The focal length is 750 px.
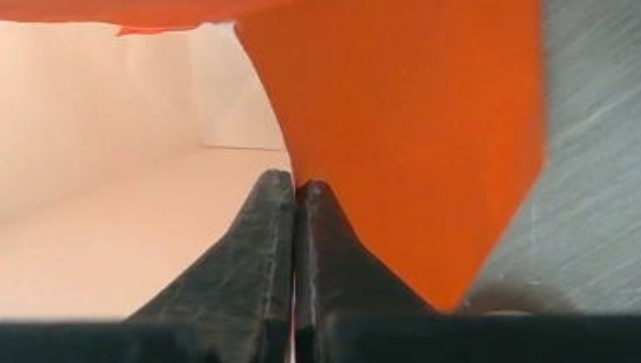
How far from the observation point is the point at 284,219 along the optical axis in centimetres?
11.7

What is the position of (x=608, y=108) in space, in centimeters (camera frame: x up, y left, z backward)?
(3.7, -14.5, -37.8)

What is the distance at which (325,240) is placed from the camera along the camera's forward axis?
106 mm

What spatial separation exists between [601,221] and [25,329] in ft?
1.298

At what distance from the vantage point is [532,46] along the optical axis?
0.362 metres

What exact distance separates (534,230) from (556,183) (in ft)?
0.095

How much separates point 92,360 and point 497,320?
18 mm

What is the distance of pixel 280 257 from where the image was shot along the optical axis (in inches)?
3.98

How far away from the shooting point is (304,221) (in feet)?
0.382

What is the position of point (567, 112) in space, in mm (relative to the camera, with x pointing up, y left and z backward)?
(36, -127, -386)

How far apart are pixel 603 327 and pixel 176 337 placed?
0.020 meters

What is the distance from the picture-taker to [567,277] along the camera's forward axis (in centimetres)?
41.1

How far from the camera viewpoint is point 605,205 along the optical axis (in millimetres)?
392

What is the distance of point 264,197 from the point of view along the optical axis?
5.01 inches

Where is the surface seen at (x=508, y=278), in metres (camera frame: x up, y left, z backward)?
(-0.053, -0.103, -0.424)

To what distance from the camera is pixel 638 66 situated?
0.367 metres
